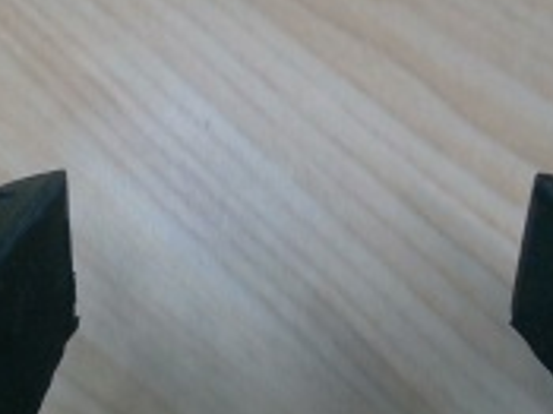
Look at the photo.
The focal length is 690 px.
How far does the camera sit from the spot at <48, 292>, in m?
0.087 meters.
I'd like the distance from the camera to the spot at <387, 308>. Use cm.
13.3 centimeters.
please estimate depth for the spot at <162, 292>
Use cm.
12.9 centimeters.
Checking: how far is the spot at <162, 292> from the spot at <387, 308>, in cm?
4.3 centimeters.
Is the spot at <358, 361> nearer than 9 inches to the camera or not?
Yes.
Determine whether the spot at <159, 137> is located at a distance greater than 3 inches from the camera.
Yes.
